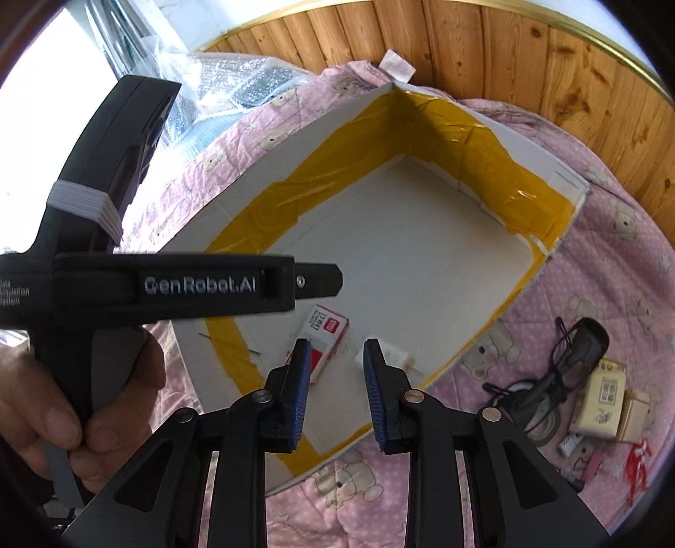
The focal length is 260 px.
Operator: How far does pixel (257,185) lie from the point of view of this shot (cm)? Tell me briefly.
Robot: In camera coordinates, pixel (257,185) has a depth of 23.1 centimeters.
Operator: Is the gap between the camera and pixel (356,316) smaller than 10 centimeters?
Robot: Nope
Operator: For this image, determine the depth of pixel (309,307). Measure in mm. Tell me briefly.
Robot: From where the picture was taken, pixel (309,307) is about 272 millimeters away.
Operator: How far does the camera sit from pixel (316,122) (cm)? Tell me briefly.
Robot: The estimated depth of pixel (316,122) from the camera is 21.7 centimeters.
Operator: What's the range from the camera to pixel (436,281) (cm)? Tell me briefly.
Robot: The camera is separated from pixel (436,281) by 24.3 centimeters.
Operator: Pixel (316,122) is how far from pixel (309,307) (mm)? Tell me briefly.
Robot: A string stretched from pixel (309,307) to pixel (316,122) would measure 188 millimeters.
